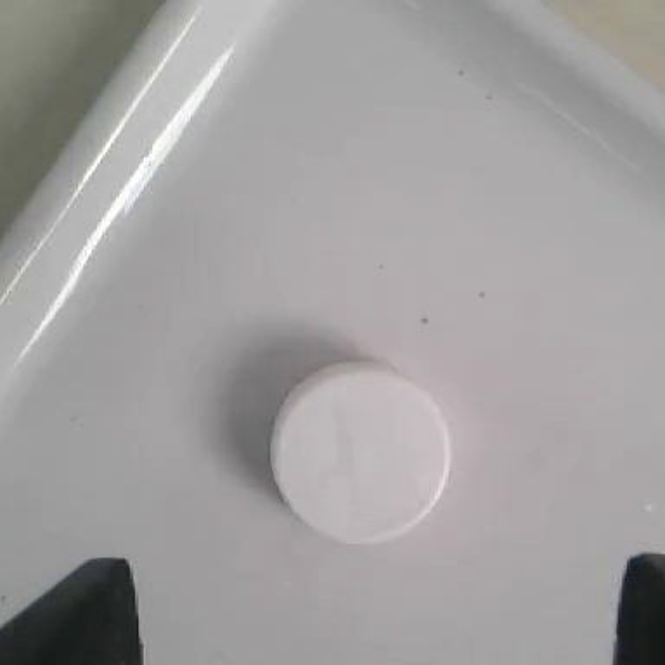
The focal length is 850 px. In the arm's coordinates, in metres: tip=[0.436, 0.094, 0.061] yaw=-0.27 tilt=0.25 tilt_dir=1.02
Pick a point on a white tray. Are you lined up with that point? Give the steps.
White tray: at (433, 189)
Going straight down, the gripper lands at: (353, 503)
Offset right in the picture: about 0.019 m
Offset up in the picture: about 0.067 m
Picture right, in the arm's axes = (cos(yaw), sin(yaw)) = (cos(-0.27), sin(-0.27)) = (0.964, -0.267)
Picture up, in the arm's axes = (-sin(yaw), cos(yaw)) = (0.267, 0.964)
Move = offset right * picture right + offset up * picture up = 0.019 * (0.964, -0.267) + 0.067 * (0.267, 0.964) = (0.036, 0.060) m
Goal = tip + move = (0.436, 0.094) + (0.036, 0.060) = (0.472, 0.154) m
Distance to move = sqrt(0.036^2 + 0.060^2) = 0.070 m
Lined up (within 0.02 m)? 0.070 >= 0.02, so no
